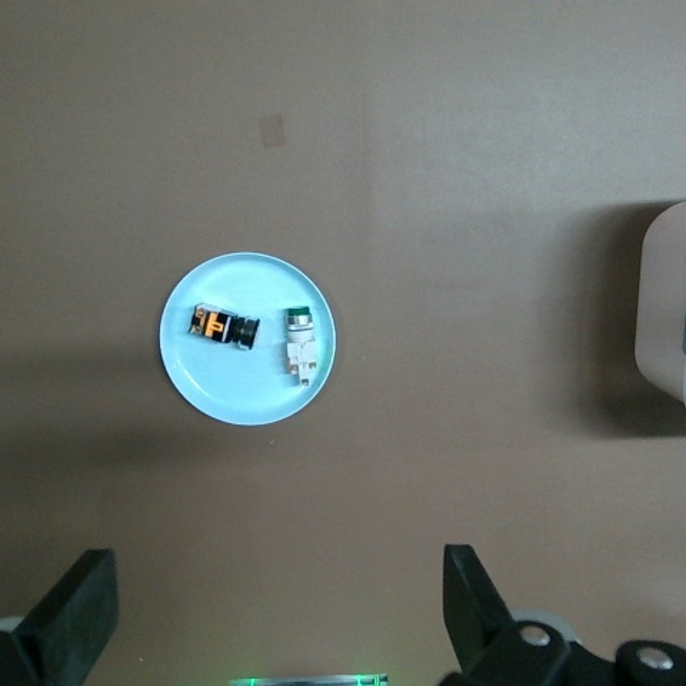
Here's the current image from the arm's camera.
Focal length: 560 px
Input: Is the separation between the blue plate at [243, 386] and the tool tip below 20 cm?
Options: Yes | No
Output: No
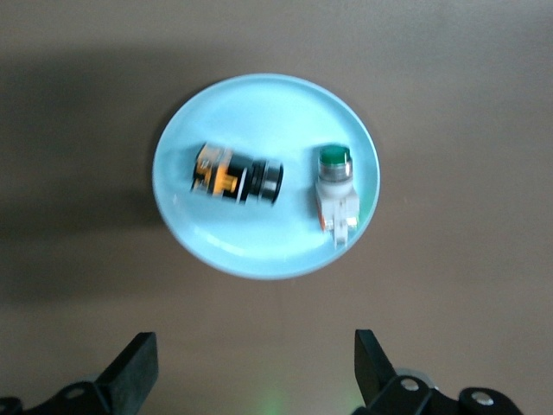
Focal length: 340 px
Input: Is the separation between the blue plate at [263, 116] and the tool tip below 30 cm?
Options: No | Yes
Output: Yes
